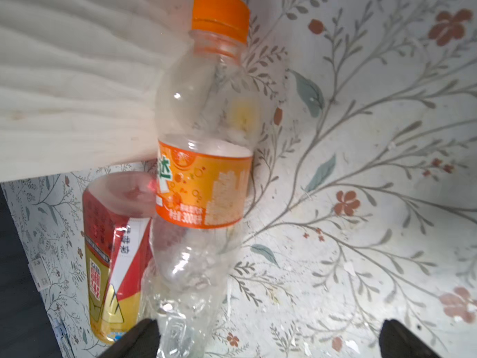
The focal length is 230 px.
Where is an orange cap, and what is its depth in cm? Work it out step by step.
Location: (220, 15)
Endpoints: (192, 13), (248, 21)
Apparent size = √((248 - 192)² + (21 - 13)²) = 57 px
Actual size ≈ 2.8 cm
Distance = focal length · actual size / apparent size = 230 · 2.8 / 57 = 11.3 cm
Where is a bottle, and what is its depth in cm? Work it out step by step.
Location: (207, 177)
Endpoints: (156, 199), (243, 206)
Apparent size = √((243 - 156)² + (206 - 199)²) = 87 px
Actual size ≈ 5.1 cm
Distance = focal length · actual size / apparent size = 230 · 5.1 / 87 = 13.5 cm
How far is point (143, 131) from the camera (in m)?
0.160
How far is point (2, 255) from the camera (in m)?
0.537
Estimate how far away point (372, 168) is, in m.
0.131
